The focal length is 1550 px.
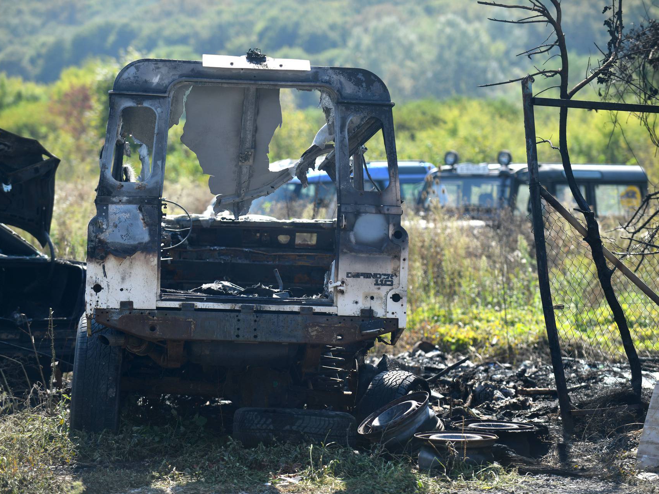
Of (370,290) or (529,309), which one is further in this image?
(529,309)

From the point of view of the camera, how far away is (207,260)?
40.9 feet

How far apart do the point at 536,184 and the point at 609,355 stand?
489 centimetres

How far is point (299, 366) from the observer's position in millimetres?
11476

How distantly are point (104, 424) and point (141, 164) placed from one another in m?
1.77

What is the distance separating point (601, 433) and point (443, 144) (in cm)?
4773

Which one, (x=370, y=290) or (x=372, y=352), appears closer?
(x=370, y=290)

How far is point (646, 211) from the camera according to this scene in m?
22.4

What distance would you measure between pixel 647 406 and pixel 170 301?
3971mm

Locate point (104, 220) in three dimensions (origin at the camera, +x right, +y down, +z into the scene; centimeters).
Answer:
(-142, -17, 978)

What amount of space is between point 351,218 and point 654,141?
12.1ft

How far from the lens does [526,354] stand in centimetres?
1688

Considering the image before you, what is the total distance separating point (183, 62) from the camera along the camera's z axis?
10.4 metres

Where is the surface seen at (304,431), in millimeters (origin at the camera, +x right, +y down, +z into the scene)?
(-167, 1211, 10132)

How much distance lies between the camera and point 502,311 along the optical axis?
66.5ft

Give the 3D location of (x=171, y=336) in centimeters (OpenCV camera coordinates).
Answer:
(-100, 57, 977)

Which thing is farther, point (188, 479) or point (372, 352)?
point (372, 352)

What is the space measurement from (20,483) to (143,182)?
2.32 m

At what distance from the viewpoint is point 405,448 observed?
32.9ft

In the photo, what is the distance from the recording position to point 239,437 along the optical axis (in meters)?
10.1

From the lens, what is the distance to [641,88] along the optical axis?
39.2 ft

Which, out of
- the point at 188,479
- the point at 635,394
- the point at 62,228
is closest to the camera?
the point at 188,479

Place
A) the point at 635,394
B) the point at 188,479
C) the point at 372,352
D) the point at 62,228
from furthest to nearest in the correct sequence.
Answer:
the point at 62,228 > the point at 372,352 > the point at 635,394 > the point at 188,479
